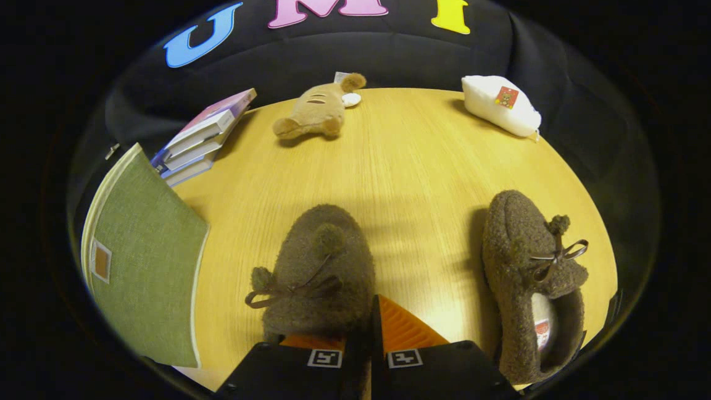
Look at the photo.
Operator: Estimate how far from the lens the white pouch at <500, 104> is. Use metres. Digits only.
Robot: 0.259
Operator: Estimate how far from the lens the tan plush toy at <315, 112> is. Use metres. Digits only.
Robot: 0.312
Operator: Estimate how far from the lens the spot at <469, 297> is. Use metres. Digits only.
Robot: 0.147
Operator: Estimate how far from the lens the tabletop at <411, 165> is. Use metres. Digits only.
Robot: 0.273
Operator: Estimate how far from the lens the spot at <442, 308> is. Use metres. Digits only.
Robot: 0.146
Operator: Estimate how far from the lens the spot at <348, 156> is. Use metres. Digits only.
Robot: 0.300
